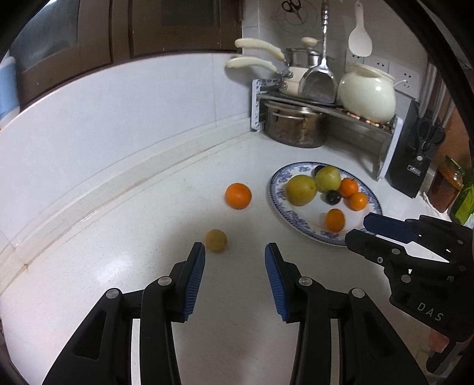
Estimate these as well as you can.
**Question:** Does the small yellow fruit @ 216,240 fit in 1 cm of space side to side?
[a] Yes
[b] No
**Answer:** [b] No

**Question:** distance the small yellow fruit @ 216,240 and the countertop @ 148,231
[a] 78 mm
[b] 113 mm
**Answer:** [b] 113 mm

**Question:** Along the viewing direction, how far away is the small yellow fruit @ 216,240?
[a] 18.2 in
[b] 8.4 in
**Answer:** [b] 8.4 in

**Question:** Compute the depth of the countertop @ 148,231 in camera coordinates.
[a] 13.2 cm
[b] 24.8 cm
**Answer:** [b] 24.8 cm

